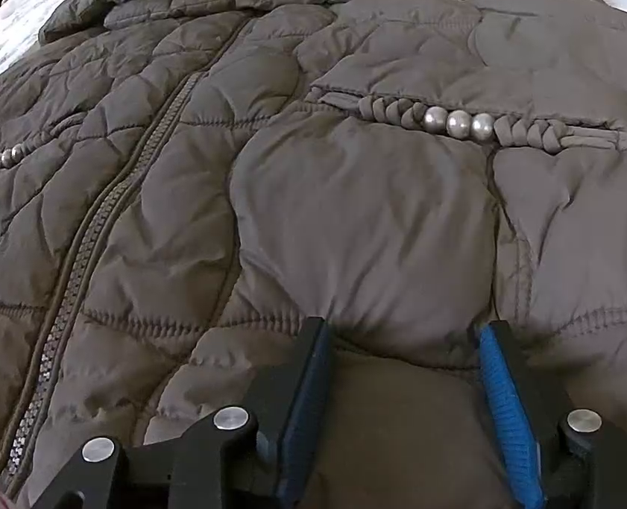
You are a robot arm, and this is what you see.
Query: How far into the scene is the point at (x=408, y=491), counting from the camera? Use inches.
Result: roughly 3.4 inches
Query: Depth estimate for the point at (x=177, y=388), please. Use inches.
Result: roughly 4.4 inches
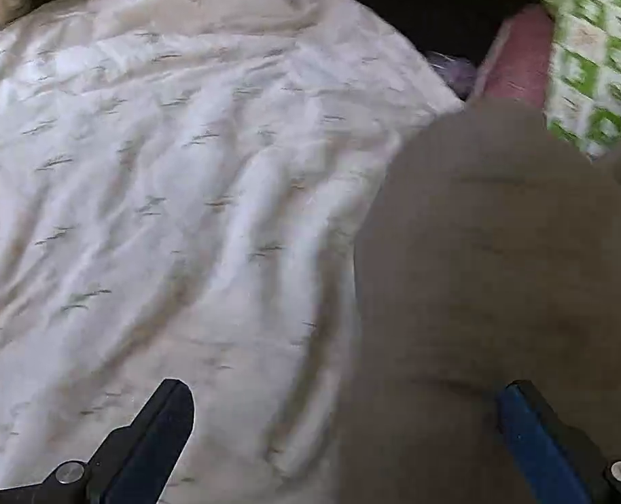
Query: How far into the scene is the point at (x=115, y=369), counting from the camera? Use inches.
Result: roughly 6.9 inches
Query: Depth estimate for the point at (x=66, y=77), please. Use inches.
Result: roughly 10.8 inches
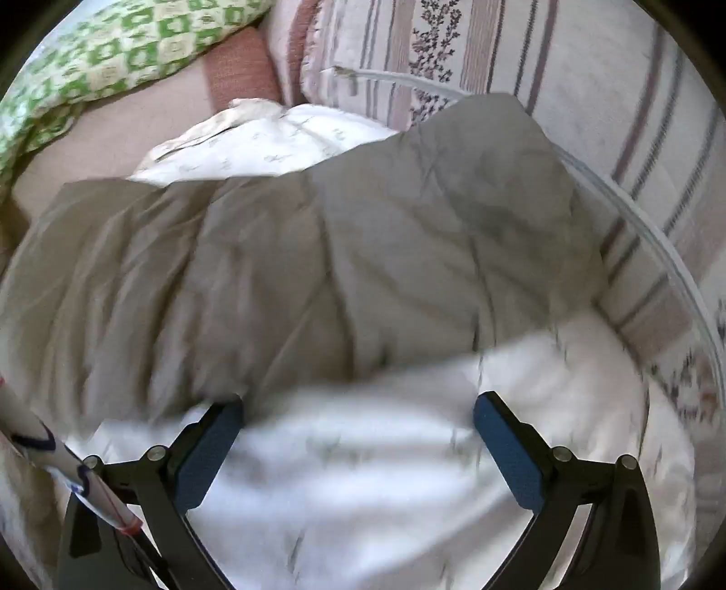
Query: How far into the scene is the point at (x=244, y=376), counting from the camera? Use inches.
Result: roughly 4.3 inches
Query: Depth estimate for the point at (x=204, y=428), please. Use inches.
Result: roughly 3.1 inches
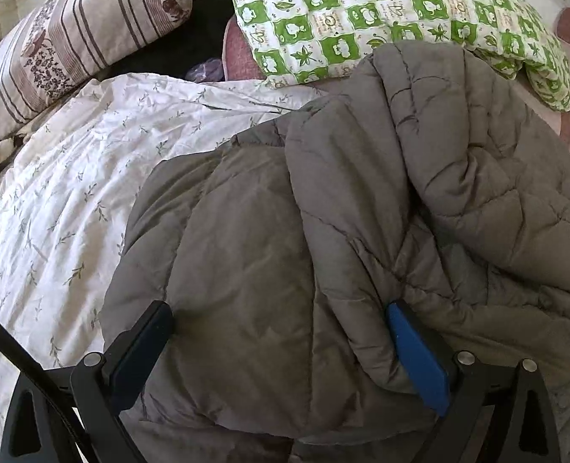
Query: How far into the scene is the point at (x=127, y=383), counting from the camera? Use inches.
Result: roughly 2.4 inches
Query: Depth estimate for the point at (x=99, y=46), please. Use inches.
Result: roughly 10.2 inches
